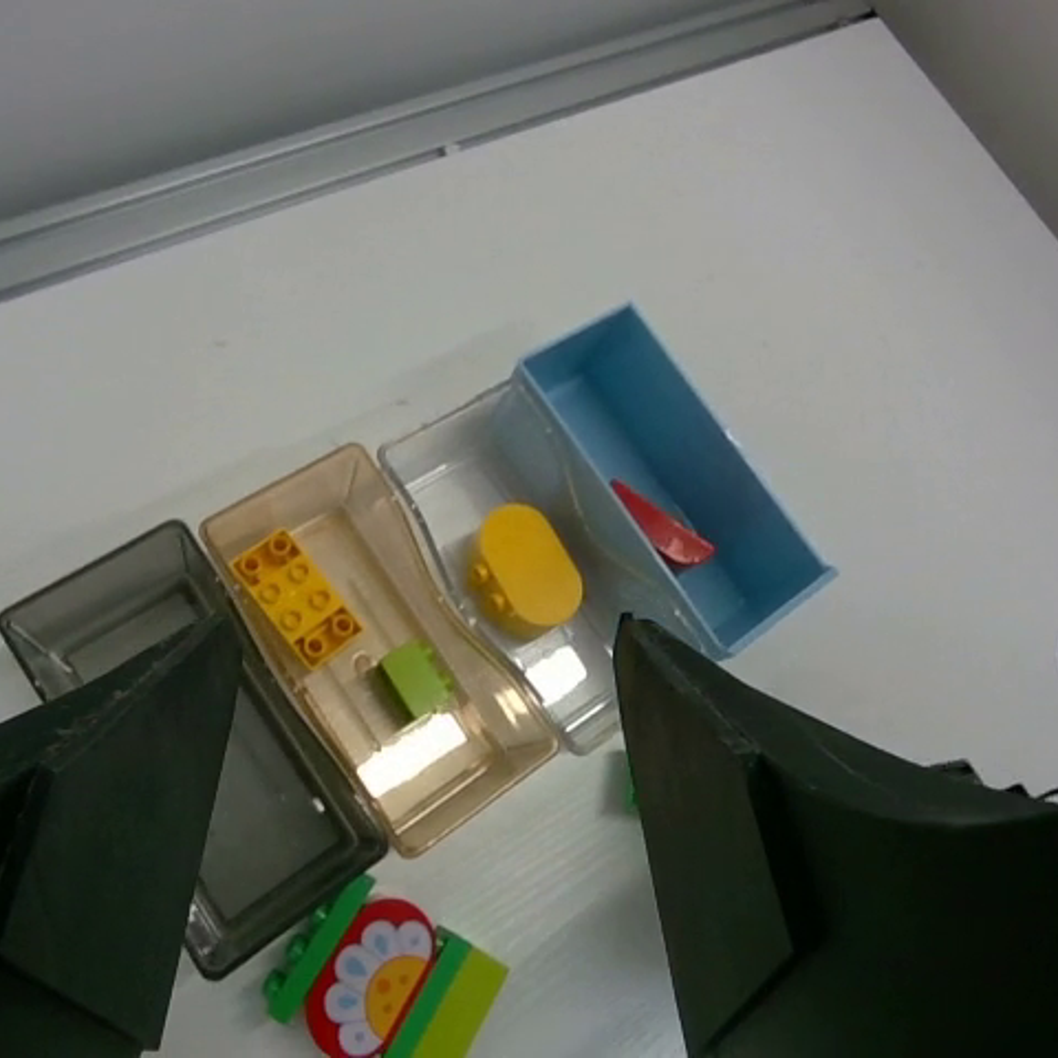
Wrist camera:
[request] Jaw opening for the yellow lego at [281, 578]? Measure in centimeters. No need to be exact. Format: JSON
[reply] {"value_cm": 3}
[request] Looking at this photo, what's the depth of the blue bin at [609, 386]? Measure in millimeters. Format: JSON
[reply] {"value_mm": 478}
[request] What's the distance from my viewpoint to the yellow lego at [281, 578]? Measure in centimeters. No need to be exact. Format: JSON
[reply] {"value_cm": 40}
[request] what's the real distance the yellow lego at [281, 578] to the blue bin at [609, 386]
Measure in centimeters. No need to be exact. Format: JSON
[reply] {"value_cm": 21}
